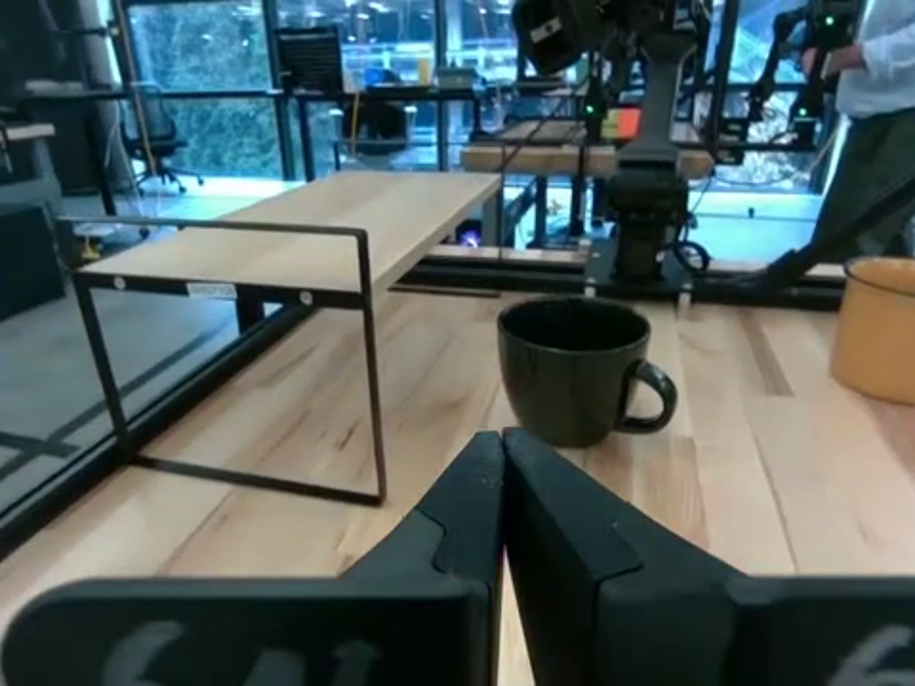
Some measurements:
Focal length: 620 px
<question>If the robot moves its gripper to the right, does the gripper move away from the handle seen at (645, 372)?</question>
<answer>No.</answer>
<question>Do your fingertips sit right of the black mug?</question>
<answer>No.</answer>
